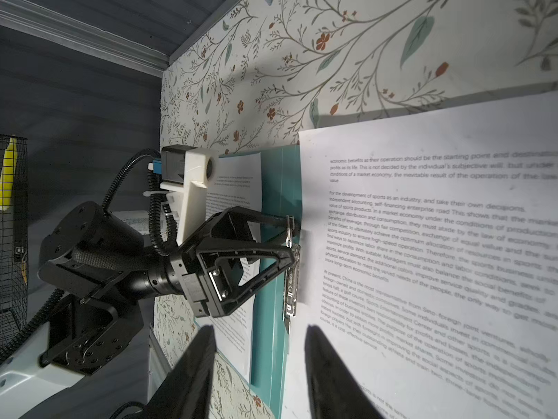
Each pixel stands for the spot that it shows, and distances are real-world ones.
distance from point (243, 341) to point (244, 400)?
~8.1 cm
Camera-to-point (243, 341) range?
~34.2 cm
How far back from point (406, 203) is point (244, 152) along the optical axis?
~15.0 cm
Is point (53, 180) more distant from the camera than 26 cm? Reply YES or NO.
YES
